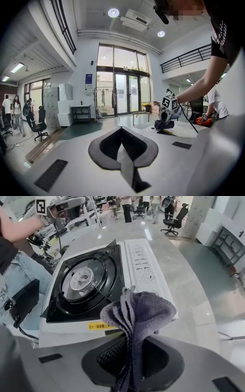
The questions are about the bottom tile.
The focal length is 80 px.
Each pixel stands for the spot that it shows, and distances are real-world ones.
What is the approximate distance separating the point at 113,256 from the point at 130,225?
479 millimetres

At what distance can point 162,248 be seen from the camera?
0.306 metres

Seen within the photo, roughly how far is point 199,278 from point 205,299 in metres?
1.310

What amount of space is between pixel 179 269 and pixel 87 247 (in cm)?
49.6

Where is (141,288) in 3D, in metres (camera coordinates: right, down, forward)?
(0.039, -0.011, 0.155)

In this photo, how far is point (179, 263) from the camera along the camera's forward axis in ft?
0.835

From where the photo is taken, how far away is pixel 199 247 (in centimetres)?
122.0

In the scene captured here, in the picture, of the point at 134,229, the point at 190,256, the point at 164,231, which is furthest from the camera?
the point at 164,231

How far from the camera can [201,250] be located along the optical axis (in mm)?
1165

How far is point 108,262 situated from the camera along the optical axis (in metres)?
0.200

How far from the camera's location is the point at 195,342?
0.137m

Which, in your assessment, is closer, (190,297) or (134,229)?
(190,297)

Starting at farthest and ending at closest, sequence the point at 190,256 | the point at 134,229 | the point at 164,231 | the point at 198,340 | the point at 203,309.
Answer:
the point at 164,231, the point at 190,256, the point at 134,229, the point at 203,309, the point at 198,340

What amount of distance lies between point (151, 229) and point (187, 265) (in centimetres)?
36.1

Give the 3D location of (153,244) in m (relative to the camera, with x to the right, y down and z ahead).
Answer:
(0.146, -0.244, 0.327)

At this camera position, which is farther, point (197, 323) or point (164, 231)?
point (164, 231)

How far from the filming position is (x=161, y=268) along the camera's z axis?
0.845ft

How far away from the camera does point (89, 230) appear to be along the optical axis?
1.486m

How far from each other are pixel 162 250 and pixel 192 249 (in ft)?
6.260

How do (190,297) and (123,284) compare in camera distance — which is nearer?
(123,284)

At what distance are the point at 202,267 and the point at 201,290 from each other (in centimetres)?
156.3

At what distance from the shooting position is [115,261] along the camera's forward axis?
0.647ft

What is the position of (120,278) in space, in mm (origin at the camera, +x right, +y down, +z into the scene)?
(-4, -34, 170)
